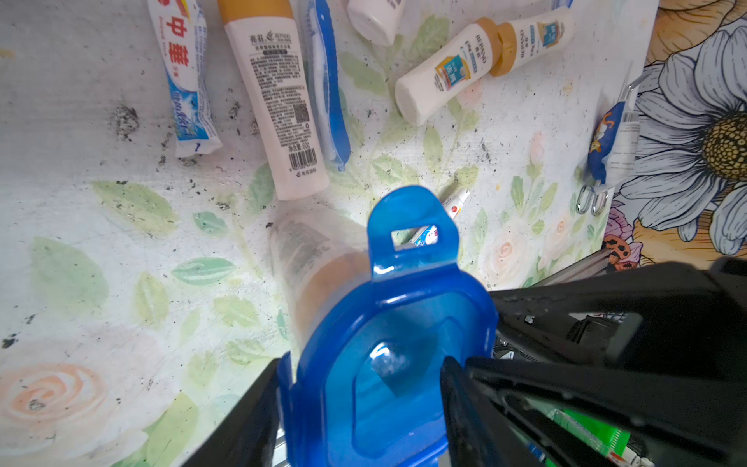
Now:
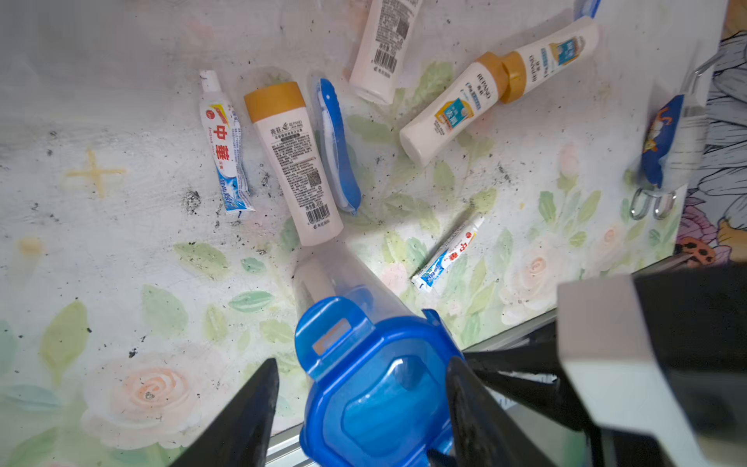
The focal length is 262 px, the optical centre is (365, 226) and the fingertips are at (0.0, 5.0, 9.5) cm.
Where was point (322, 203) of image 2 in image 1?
[309, 146]
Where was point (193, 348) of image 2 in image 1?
[115, 334]
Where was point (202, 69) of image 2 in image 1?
out of view
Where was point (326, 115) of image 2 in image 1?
[318, 41]
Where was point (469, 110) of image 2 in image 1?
[466, 70]
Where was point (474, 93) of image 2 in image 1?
[472, 53]
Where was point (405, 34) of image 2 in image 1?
out of view
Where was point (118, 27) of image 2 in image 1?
out of view
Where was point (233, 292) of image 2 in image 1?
[180, 257]
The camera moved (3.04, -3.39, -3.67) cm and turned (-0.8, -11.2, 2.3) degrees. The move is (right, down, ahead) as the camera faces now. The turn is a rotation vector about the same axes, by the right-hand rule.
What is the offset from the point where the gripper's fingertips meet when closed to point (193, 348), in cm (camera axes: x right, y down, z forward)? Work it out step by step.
Same point in image 1: (115, 334)
Lens distortion: small, but non-square pixels can throw off triangulation
Estimated depth: about 23.1 cm
Right of the camera: about -15.1 cm
Down from the camera: about 10.1 cm
Offset = (right, down, depth) - fingertips = (-15.1, 10.1, 23.1) - (0.0, 5.0, 9.5) = (-15.1, 5.1, 13.6) cm
Is that point where the fingertips would close? no
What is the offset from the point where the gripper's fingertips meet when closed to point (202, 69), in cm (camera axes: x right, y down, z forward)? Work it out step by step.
Same point in image 1: out of view, so can't triangulate
Estimated depth: about 19.0 cm
Right of the camera: about -11.8 cm
Down from the camera: about -10.6 cm
Offset = (right, down, depth) - fingertips = (-11.8, -10.6, 19.0) - (0.0, 5.0, 9.5) = (-11.8, -15.6, 9.5) cm
Is that point where the fingertips would close? no
